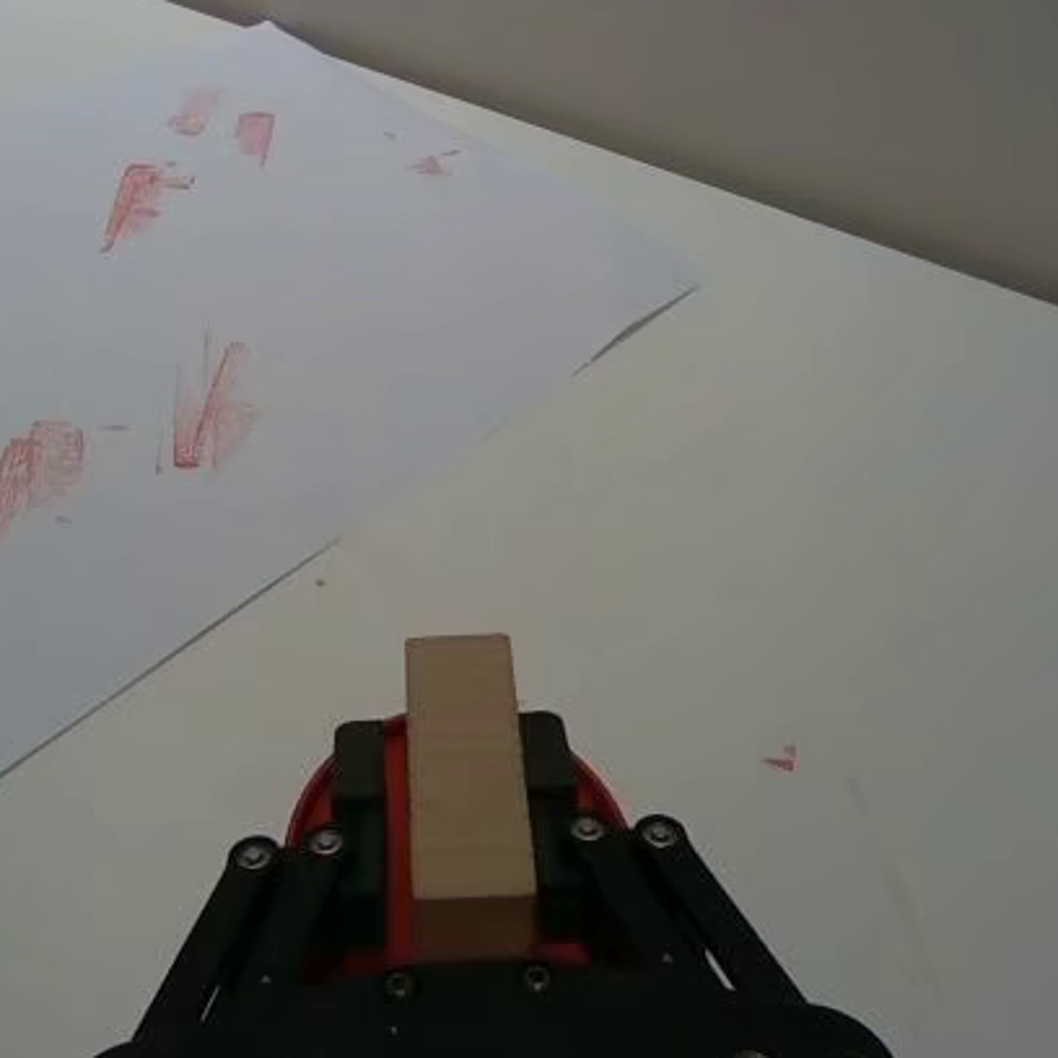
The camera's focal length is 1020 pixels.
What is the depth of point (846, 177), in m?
0.37
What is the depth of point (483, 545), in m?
0.26
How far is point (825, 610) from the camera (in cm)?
25.9
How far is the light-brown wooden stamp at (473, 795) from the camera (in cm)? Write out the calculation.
Actual size ~ 1.7 cm
Edge pixels: (411, 799), (525, 792)
Size in pixels = sqrt((525 - 411)**2 + (799 - 792)**2) = 114 px
Distance = focal length * actual size / size in pixels = 1020 * 1.7 / 114 = 15.2 cm
